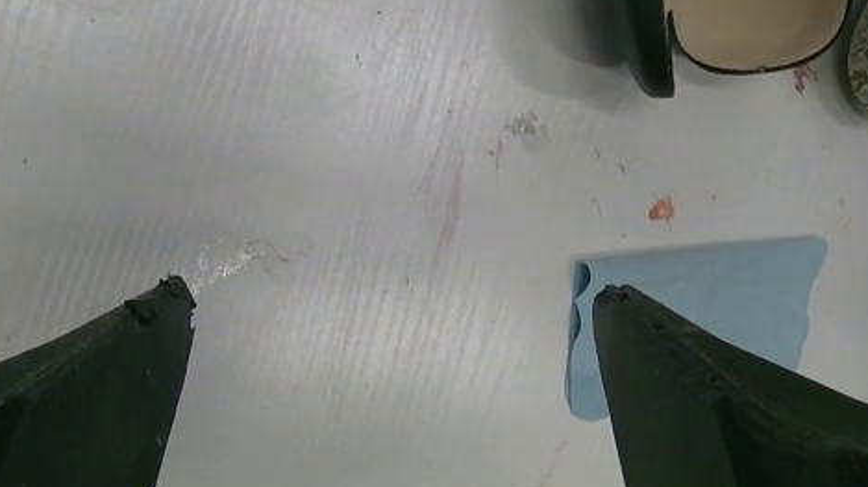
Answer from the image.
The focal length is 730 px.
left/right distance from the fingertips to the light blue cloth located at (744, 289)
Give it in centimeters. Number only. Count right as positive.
14.6
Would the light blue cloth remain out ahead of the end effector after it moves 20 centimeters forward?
no
